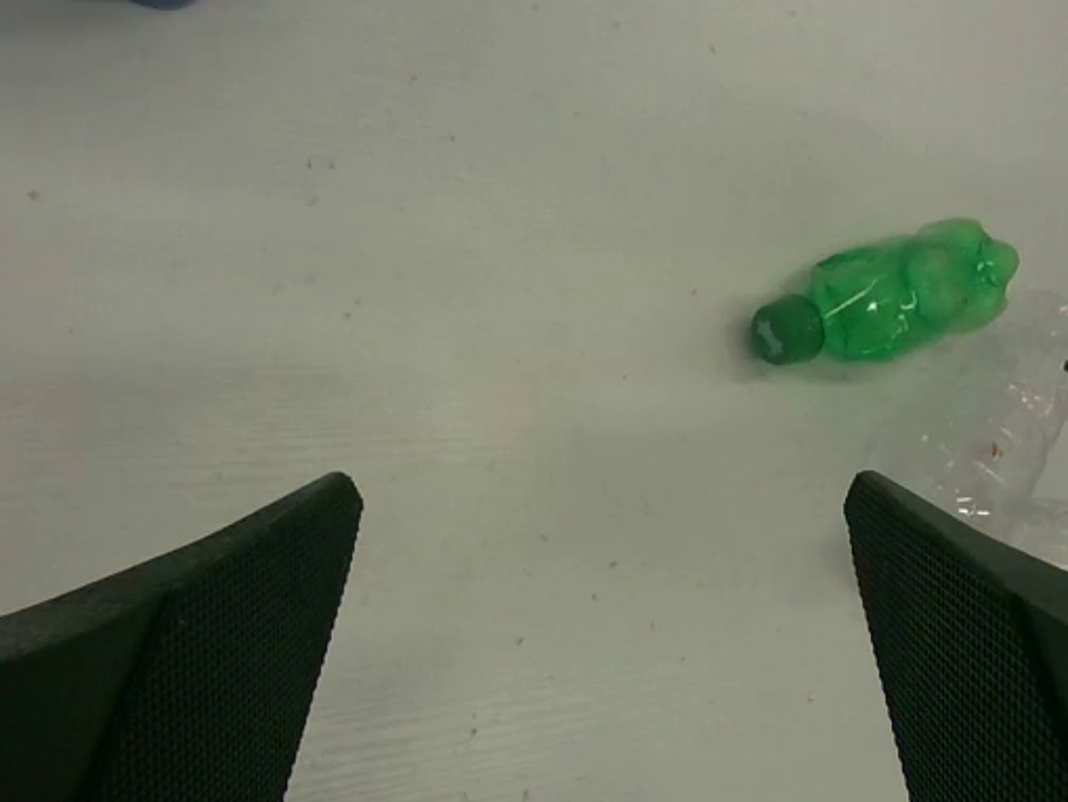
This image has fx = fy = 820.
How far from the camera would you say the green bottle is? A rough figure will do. about 378 mm
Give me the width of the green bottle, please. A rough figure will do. about 55 mm
